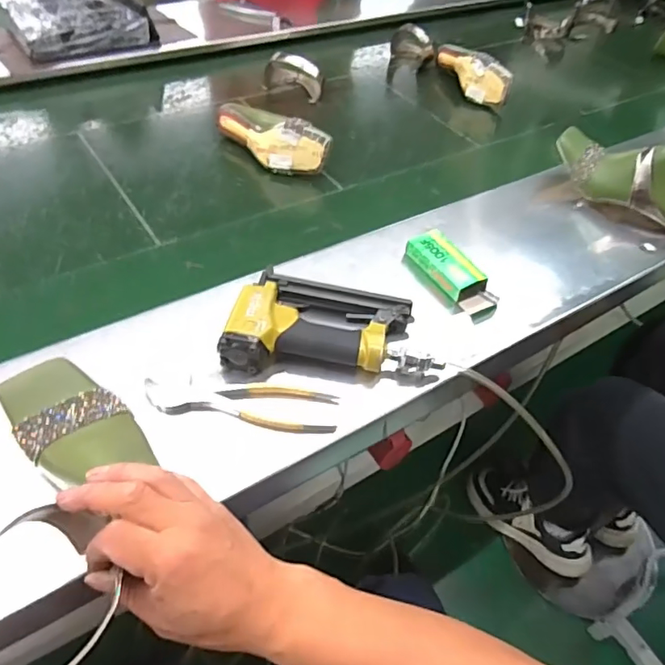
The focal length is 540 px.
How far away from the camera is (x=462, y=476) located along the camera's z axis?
1.277 metres

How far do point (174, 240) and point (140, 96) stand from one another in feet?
1.619

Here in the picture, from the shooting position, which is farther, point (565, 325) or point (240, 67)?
point (240, 67)

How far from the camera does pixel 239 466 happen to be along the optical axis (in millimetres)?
518

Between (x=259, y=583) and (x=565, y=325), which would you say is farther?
(x=565, y=325)

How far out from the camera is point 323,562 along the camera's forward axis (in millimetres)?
1111

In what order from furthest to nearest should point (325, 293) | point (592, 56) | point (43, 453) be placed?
1. point (592, 56)
2. point (325, 293)
3. point (43, 453)

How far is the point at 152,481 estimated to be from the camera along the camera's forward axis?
365 millimetres

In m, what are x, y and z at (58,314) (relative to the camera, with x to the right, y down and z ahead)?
(-0.344, -0.023, 0.678)

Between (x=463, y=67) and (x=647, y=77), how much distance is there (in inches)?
28.88

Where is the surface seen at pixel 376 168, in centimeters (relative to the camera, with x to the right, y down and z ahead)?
(7.7, -28.6, 94.0)

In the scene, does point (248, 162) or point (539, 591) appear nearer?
point (248, 162)

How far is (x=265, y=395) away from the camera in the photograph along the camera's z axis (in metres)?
0.560

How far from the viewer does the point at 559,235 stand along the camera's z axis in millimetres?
795

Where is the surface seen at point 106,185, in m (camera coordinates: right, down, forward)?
(-0.346, -0.226, 0.829)

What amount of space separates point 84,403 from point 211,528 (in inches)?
7.49

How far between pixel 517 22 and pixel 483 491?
1272 mm

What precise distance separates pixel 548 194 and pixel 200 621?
80.7cm

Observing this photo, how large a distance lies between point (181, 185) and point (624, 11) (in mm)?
1587

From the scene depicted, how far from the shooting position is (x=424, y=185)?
90.9cm

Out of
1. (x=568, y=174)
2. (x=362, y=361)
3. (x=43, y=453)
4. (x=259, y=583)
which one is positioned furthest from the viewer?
(x=568, y=174)

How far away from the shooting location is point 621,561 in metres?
1.246

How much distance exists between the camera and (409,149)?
39.15 inches
